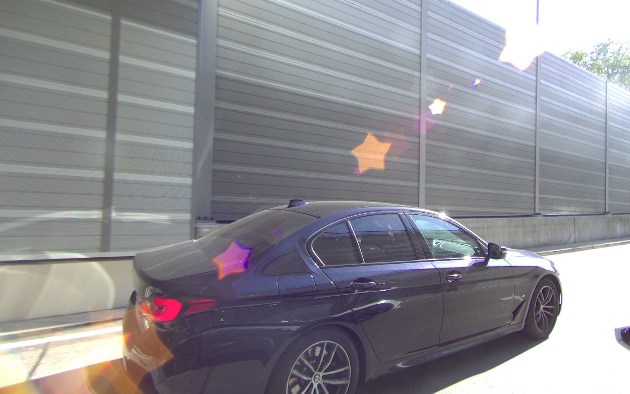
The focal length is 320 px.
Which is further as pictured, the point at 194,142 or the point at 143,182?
the point at 194,142

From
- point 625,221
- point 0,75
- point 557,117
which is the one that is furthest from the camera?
point 625,221

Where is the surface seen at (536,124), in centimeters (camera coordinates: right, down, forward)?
(688, -225, 1015)

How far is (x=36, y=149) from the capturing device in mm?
3885

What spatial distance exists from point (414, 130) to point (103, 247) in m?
6.44

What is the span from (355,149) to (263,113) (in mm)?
2056

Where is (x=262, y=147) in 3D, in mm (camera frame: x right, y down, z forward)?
(-963, -883, 5706)

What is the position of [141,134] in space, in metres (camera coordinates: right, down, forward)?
(-2.42, -0.87, 4.46)

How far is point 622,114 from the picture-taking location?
1361 centimetres

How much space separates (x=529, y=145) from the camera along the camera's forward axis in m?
10.00

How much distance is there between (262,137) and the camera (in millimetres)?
5672

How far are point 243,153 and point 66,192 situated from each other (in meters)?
2.47

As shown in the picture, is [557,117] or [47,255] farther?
[557,117]

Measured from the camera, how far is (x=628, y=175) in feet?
45.8

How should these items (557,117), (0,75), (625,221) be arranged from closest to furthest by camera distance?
(0,75), (557,117), (625,221)

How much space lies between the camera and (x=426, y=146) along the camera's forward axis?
7.68 m

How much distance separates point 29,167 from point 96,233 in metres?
1.04

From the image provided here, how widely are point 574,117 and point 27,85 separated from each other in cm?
1479

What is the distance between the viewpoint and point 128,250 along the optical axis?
4.26 m

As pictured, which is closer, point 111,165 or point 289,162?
point 111,165

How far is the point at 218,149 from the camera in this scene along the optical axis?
5.34 m

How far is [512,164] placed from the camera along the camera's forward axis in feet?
31.0

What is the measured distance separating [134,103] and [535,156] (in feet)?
35.7
